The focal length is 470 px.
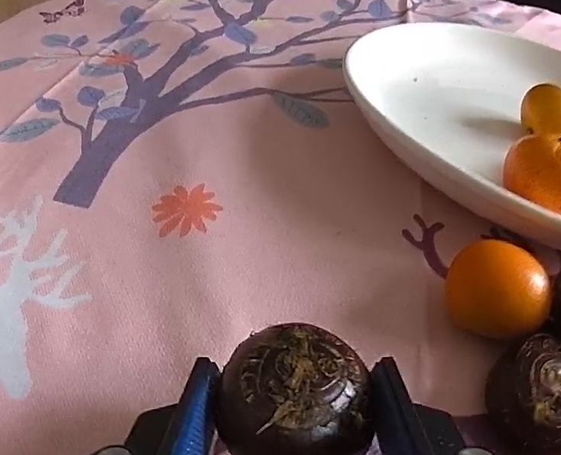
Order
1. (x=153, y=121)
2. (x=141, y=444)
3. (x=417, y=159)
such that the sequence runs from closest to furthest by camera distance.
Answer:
(x=141, y=444) < (x=417, y=159) < (x=153, y=121)

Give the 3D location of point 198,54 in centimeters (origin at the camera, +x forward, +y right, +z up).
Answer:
(34.4, -6.4, 13.4)

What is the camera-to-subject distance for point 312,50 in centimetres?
35.9

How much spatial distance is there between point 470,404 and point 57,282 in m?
0.166

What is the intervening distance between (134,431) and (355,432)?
49 millimetres

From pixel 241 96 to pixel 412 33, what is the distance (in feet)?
0.453

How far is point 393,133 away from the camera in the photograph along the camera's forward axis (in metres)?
0.200

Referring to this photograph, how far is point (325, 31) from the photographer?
0.394 metres

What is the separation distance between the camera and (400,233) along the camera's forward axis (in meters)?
0.203

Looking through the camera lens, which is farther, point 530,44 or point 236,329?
point 530,44

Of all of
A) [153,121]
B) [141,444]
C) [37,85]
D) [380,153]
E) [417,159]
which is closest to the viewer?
[141,444]

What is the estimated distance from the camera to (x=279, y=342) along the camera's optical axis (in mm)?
111

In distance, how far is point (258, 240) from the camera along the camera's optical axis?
0.653ft

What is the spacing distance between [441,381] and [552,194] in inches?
3.69

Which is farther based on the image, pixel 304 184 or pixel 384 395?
pixel 304 184

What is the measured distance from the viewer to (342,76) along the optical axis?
32.5 cm

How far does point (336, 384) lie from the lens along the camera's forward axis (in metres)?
0.102

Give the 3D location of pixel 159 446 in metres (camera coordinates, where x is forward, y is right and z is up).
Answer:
(0.081, -0.024, -0.042)

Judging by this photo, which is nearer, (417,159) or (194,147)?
(417,159)

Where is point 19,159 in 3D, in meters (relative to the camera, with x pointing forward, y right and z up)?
(0.243, -0.152, 0.042)

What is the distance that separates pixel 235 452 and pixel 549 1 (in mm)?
1217

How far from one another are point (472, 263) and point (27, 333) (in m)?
0.167

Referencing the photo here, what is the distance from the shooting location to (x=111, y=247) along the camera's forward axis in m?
0.195
